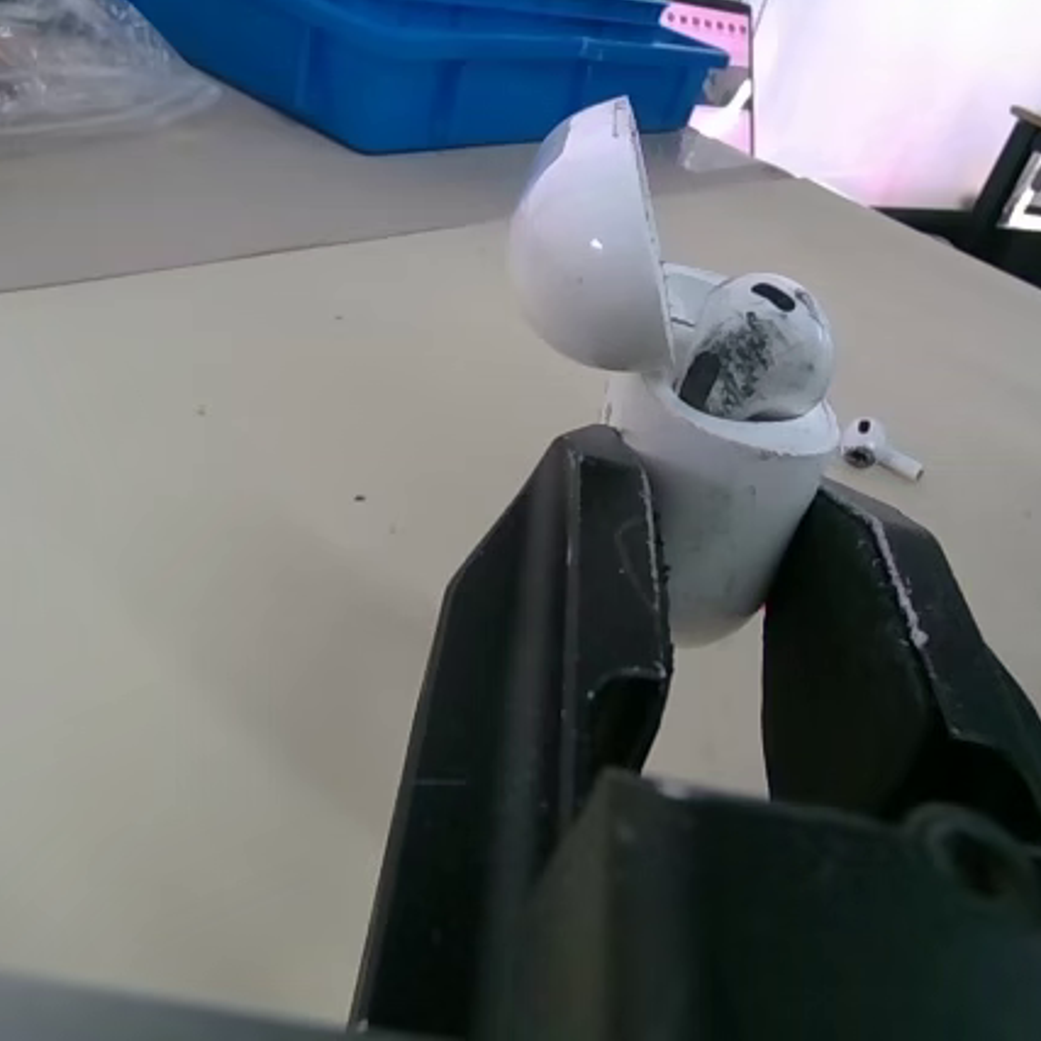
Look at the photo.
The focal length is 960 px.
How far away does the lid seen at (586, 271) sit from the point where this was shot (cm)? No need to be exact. It's roughly 7 cm from the lens.
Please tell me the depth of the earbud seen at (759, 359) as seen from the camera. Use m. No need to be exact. Roughly 0.08 m.
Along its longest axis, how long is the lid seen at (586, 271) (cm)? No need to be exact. Roughly 2 cm at its longest.
